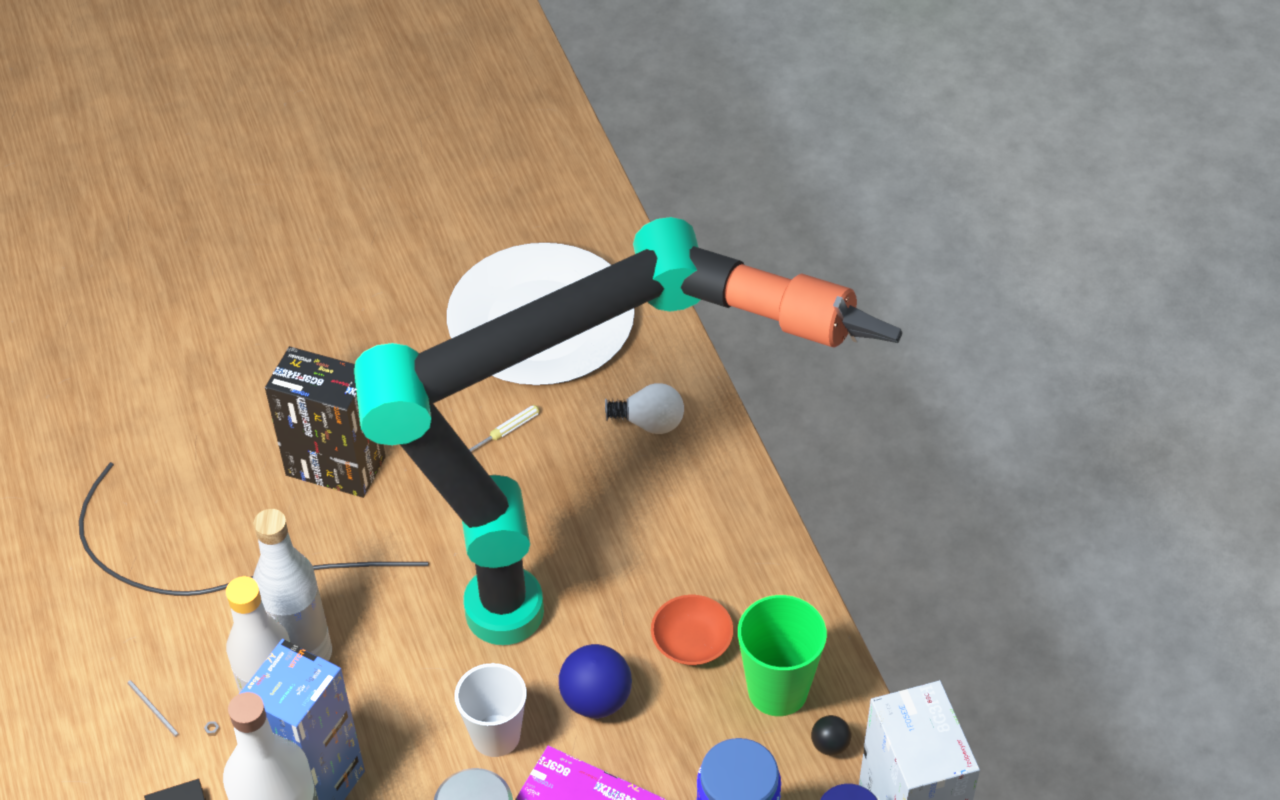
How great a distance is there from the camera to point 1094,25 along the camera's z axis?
4095mm

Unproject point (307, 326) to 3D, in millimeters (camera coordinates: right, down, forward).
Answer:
(-386, -85, 2467)

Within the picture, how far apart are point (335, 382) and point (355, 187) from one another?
463 mm

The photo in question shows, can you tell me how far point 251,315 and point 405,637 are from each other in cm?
49.0

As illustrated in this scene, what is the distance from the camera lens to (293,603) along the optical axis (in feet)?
6.792

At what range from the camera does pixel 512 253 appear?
251.2cm

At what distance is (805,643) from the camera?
6.968ft

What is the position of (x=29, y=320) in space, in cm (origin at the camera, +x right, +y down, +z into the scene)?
(-71.2, -9.3, 247.8)

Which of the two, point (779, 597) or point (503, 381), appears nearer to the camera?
point (779, 597)

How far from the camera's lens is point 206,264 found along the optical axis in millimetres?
2530

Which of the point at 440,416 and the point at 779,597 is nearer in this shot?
the point at 440,416

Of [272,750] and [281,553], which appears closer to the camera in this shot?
[272,750]

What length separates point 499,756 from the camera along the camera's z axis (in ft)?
6.927

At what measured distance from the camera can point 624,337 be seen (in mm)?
2427

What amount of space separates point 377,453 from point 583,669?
384 millimetres

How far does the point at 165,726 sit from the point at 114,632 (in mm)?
133

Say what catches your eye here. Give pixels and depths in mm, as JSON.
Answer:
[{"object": "ball", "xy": [595, 681], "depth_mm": 2085}, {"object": "box", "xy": [311, 715], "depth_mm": 1933}]

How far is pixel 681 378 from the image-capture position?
2411 millimetres
